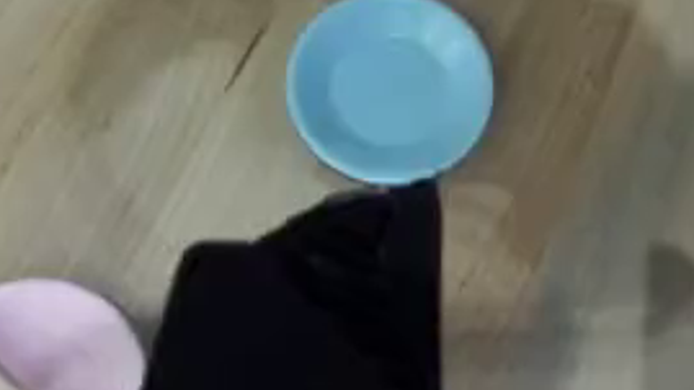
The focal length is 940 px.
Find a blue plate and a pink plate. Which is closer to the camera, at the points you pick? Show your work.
Blue plate: pixel (390, 63), depth ≈ 37.2 cm
Pink plate: pixel (52, 334), depth ≈ 32.2 cm
Comparison: 32.2 < 37.2
Closer to the camera: pink plate
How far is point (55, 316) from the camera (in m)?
0.323
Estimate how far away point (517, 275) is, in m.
0.355
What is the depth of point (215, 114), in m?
0.361
